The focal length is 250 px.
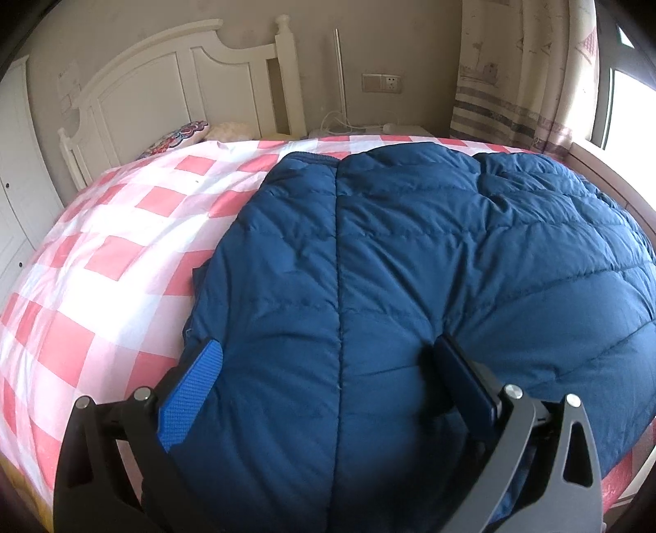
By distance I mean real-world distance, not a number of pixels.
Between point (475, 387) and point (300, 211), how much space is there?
158 millimetres

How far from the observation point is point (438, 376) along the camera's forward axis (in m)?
0.10

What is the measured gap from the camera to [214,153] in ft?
1.31

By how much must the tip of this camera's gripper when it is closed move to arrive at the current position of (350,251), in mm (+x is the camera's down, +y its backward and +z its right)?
(-46, -16, 14)

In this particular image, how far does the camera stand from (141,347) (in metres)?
0.17

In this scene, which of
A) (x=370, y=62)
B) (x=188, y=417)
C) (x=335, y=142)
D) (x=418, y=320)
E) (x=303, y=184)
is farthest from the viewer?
(x=370, y=62)

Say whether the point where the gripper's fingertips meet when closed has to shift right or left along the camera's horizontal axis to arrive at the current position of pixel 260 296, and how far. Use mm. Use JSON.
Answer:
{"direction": "left", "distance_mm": 35}

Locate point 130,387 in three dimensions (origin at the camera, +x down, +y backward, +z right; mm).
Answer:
(98, -148, -166)

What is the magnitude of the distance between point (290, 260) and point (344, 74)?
1099 millimetres

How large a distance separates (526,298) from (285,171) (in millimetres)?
229

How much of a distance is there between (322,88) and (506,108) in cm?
75.9

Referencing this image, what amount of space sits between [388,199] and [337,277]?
0.266ft

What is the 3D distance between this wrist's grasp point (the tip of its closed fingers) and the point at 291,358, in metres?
0.03

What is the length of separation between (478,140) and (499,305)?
90.4cm

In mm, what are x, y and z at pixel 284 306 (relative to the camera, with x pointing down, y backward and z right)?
(18, -125, -22)

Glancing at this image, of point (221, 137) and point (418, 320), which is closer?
point (418, 320)

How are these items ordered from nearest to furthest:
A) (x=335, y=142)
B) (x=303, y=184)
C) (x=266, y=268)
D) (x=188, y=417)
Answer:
1. (x=188, y=417)
2. (x=266, y=268)
3. (x=303, y=184)
4. (x=335, y=142)

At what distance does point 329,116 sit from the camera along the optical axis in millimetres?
987

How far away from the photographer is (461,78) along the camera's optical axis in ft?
2.09

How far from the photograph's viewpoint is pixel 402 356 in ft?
0.35

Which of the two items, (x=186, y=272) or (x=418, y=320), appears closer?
(x=418, y=320)

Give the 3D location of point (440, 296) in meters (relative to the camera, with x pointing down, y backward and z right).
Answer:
(0.013, -0.127, 0.062)

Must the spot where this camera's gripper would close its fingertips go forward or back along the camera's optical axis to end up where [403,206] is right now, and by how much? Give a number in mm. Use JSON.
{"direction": "forward", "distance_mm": 38}

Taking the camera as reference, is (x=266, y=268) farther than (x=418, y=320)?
Yes

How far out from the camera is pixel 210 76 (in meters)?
0.79

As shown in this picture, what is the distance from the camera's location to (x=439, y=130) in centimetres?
100.8

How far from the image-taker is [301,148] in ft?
1.29
